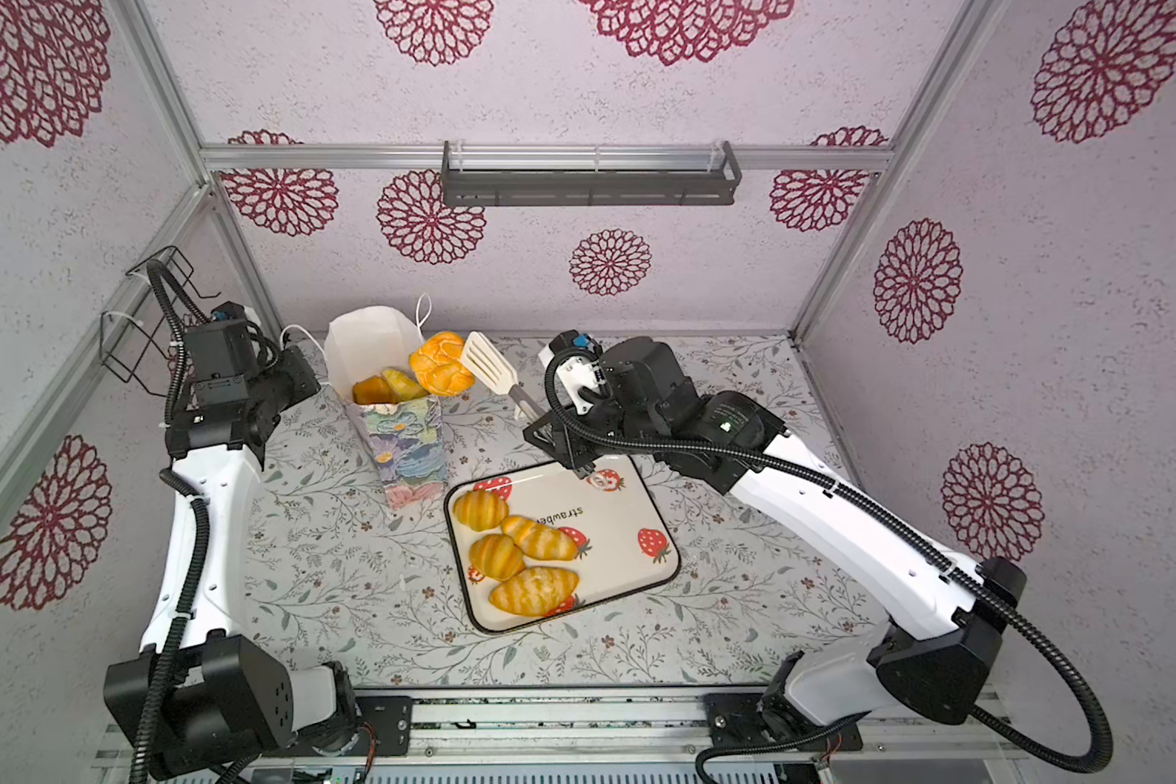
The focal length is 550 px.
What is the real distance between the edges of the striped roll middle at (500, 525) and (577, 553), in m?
0.135
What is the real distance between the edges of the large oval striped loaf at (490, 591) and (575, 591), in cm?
13.0
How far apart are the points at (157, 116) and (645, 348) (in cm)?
86.6
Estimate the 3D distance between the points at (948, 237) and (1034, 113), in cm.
18.9
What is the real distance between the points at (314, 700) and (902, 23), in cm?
120.1
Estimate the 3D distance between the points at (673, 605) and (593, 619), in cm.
13.0
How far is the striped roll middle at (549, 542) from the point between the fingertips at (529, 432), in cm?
27.9
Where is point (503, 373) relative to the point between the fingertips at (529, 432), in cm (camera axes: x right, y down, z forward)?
-3.3, -7.5, -0.3
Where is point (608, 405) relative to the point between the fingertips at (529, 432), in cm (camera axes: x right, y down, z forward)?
8.4, -3.7, -9.1
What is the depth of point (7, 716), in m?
0.616
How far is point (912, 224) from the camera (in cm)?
94.6
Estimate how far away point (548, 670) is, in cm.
81.0
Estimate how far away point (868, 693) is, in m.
0.536
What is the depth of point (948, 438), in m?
0.872
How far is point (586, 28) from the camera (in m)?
0.812
